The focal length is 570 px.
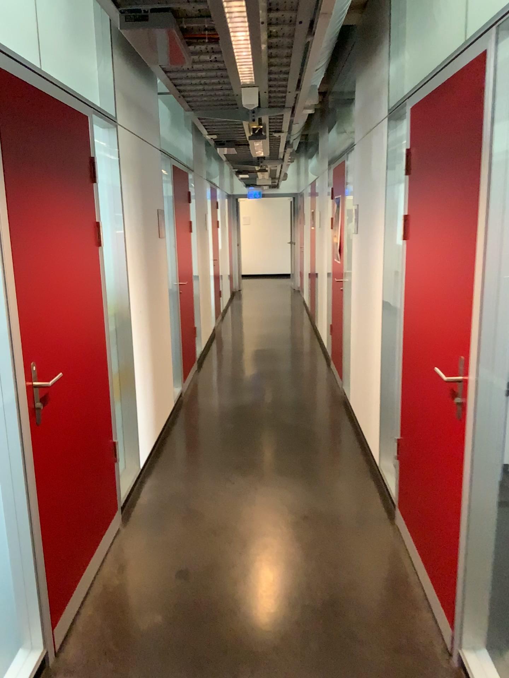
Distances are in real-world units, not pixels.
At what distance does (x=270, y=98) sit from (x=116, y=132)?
0.93m

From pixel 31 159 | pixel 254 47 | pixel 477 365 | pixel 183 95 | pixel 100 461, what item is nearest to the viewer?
pixel 477 365

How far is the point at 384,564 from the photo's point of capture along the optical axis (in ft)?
8.77

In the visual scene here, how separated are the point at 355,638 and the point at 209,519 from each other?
111 cm

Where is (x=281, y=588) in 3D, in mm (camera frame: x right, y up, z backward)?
(123, -1143, -2521)

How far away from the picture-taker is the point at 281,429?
441 centimetres

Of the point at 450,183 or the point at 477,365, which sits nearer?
the point at 477,365

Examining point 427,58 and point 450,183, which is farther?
point 427,58

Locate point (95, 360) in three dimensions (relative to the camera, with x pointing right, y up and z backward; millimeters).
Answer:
(-759, -138, -2719)

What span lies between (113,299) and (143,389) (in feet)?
2.66

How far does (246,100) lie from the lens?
342 cm

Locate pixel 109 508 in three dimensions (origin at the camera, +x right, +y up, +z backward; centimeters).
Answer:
(-74, -91, -291)

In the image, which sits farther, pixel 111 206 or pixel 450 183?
pixel 111 206

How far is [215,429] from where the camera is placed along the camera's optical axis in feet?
14.5

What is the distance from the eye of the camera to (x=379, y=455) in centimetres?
352

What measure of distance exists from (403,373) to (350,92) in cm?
259

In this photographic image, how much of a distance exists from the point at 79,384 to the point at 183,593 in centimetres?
103

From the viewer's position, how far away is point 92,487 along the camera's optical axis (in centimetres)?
267

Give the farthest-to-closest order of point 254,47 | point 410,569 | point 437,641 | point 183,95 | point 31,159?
point 183,95 → point 410,569 → point 254,47 → point 437,641 → point 31,159

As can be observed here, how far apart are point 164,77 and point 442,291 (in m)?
1.89

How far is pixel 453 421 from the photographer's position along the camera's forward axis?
2.12 meters

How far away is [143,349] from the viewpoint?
3.65 metres

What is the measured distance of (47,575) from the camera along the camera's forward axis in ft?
6.82
